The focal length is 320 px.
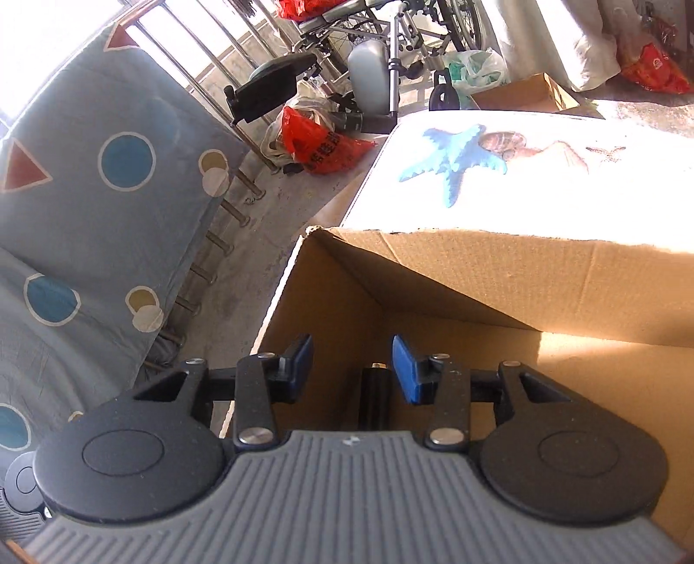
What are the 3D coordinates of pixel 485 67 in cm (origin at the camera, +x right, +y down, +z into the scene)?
(45.3, -66.7, 88.8)

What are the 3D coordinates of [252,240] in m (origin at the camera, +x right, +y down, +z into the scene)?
(-0.408, -0.096, 1.287)

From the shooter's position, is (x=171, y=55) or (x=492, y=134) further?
(x=171, y=55)

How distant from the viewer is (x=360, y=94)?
33.47 inches

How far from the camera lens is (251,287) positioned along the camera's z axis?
114.3 centimetres

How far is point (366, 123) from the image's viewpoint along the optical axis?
74.3 cm

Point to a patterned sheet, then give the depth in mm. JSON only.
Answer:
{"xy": [87, 195], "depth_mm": 792}

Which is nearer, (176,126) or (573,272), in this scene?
(573,272)

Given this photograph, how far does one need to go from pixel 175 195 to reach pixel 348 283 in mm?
1108

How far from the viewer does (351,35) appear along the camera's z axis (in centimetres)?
129.9

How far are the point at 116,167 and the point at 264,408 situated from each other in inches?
46.55

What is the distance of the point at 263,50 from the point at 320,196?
33.98 inches

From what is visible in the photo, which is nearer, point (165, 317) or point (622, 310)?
point (622, 310)

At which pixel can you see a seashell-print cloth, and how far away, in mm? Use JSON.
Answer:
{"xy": [520, 173], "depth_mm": 283}

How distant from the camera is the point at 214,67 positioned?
45.51 inches

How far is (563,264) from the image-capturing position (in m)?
0.137

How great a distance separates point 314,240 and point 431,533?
17.6 cm

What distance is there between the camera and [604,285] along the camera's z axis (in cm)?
13.3

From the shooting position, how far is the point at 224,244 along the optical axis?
1.325 metres
